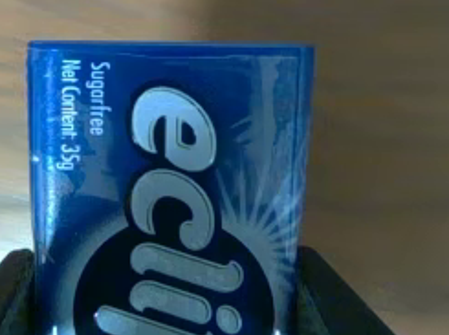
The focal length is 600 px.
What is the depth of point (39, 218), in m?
0.077
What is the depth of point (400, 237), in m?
0.119
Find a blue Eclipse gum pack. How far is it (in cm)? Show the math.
Location: (169, 121)
Opposite edges: (33, 227), (297, 227)
Size in pixels = 297 - 33 = 264 px
True size: about 3.4 cm
Distance from the camera = focal length * true size / size in pixels = 600 * 3.4 / 264 = 7.7 cm
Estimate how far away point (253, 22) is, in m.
0.127
